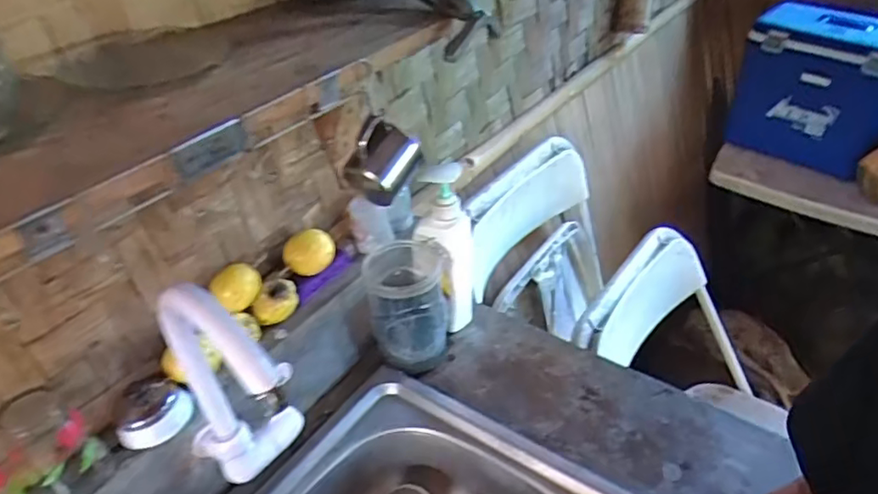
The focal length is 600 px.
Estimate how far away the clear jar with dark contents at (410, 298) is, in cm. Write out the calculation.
Endpoints: (404, 239), (412, 374)
Actual span: about 17.4 cm
Span in pixels = sqrt((412 - 404)^2 + (374 - 239)^2) = 135 px
Depth = focal length * actual span / span in pixels = 600 * 17.4 / 135 = 77.3 cm
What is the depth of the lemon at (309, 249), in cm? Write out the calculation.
Endpoints: (282, 252), (336, 252)
Actual span: about 6.7 cm
Span in pixels = 336 - 282 = 54 px
Depth = focal length * actual span / span in pixels = 600 * 6.7 / 54 = 74.4 cm
